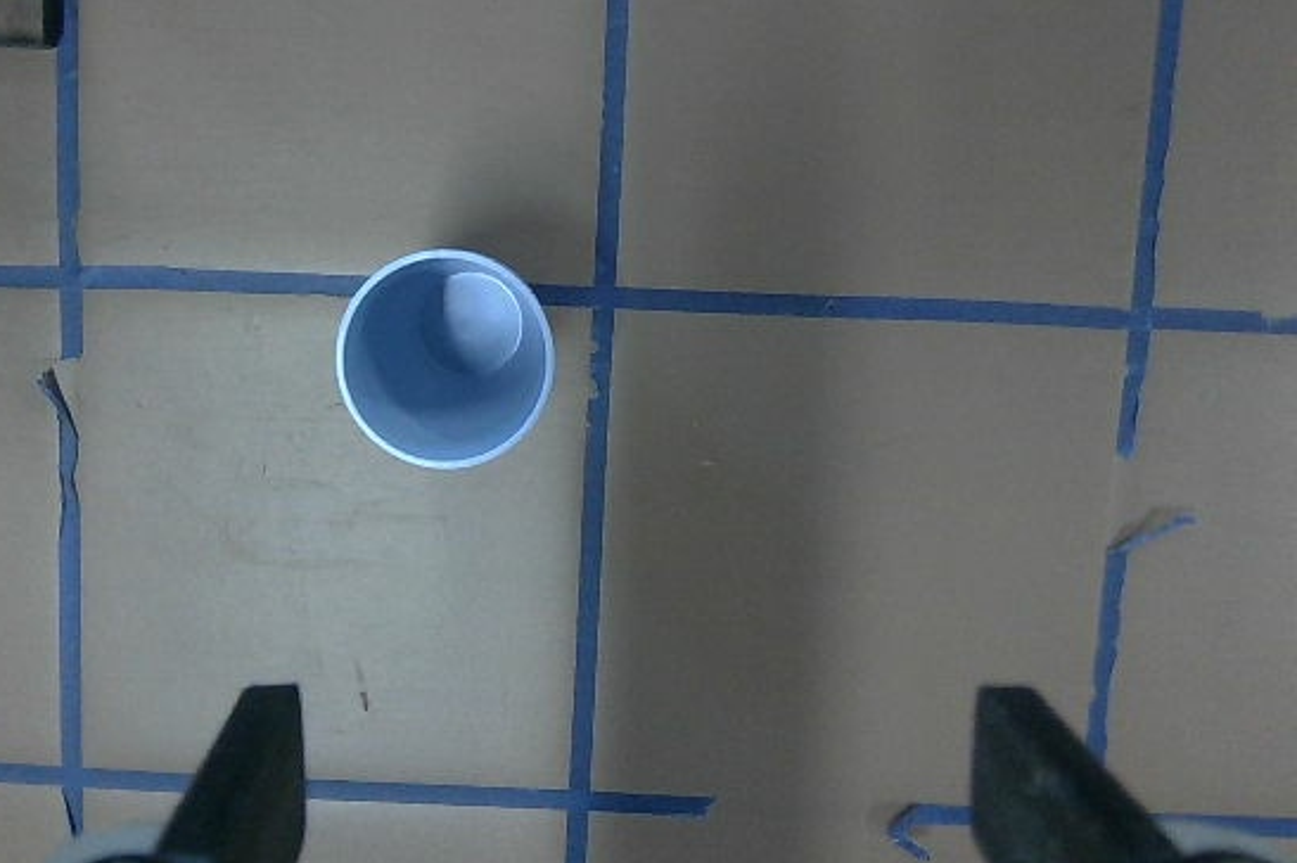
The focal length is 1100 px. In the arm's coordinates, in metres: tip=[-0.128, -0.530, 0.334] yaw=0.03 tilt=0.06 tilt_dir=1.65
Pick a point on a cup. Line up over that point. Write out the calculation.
Cup: pixel (446, 342)
Where the gripper would land: (580, 401)
Offset right in the picture ≈ -0.060 m
Offset up in the picture ≈ 0.029 m
Picture right, in the arm's axes = (cos(yaw), sin(yaw)) = (cos(0.03), sin(0.03)) = (1.000, 0.030)
Picture up, in the arm's axes = (-sin(yaw), cos(yaw)) = (-0.030, 1.000)
Move = offset right × picture right + offset up × picture up = -0.060 × (1.000, 0.030) + 0.029 × (-0.030, 1.000) = (-0.061, 0.027) m
New position = tip + move = (-0.128, -0.530) + (-0.061, 0.027) = (-0.189, -0.503) m
Length of the move = √((-0.061)² + 0.027²) = 0.067 m
Lined up already (within 0.02 m)? 0.067 ≥ 0.02, so no
